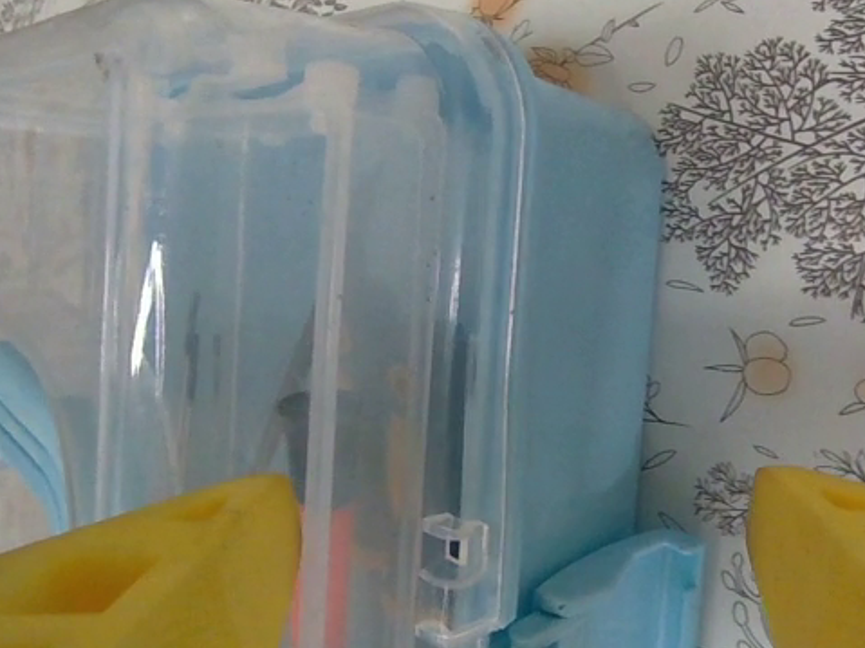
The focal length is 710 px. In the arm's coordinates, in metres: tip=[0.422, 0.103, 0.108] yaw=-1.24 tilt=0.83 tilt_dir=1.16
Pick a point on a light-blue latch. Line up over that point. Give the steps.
Light-blue latch: pixel (623, 607)
Where the gripper would land: (769, 408)
Offset right in the image ≈ -0.023 m
Offset up in the image ≈ -0.041 m
Image right, in the arm's axes = (cos(yaw), sin(yaw)) = (cos(-1.24), sin(-1.24)) = (0.325, -0.946)
Image up, in the arm's axes = (-sin(yaw), cos(yaw)) = (0.946, 0.325)
Move = offset right × image right + offset up × image up = -0.023 × (0.325, -0.946) + (-0.041) × (0.946, 0.325) = (-0.046, 0.008) m
Goal = tip + move = (0.422, 0.103) + (-0.046, 0.008) = (0.376, 0.111) m
Length of the move = √((-0.046)² + 0.008²) = 0.047 m
Lined up before the move (within 0.02 m)? 0.047 ≥ 0.02, so no
